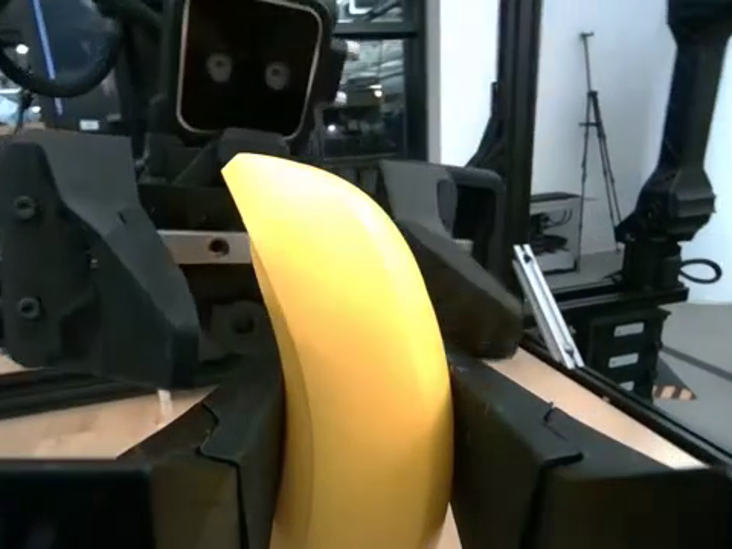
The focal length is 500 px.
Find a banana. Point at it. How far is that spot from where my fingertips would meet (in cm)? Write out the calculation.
Where the fingertips would meet: at (361, 365), depth: about 11.0 cm
Banana: at (348, 351), depth: about 8.2 cm
Ahead = object depth - fingertip depth = 8.2 - 11.0 = -2.8 cm
Right of the fingertips: about -0.5 cm
Down from the fingertips: about -0.7 cm
Distance = sqrt(ahead^2 + right^2 + down^2) = sqrt((-2.8)^2 + (-0.5)^2 + (-0.7)^2) = 2.9 cm
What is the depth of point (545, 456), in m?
0.060
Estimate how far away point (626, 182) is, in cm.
322.7
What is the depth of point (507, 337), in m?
0.114
